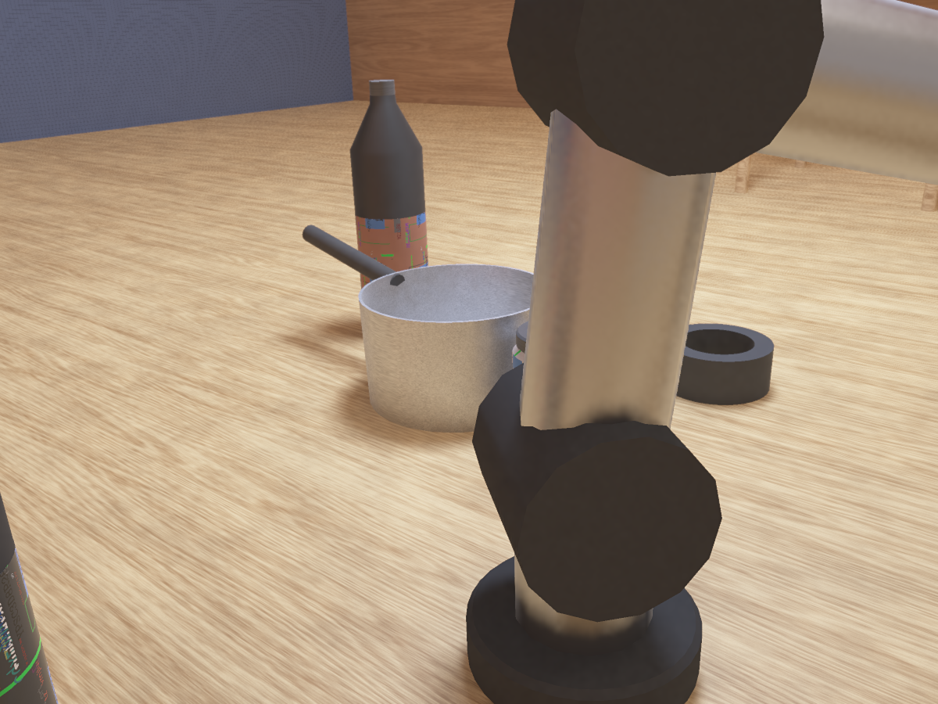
- distance from camera to the bottle at pixel (x=388, y=184) (millimetres): 987
- the spot at pixel (x=62, y=336) depth (from camera) (millimetres): 1111
- range to the pot at pixel (x=434, y=355) (millimetres): 785
- the spot at pixel (x=424, y=222) vs the spot at pixel (x=733, y=86) nearer: spot at pixel (x=733, y=86)
- camera depth of the spot at pixel (x=219, y=33) (millimetres): 3792
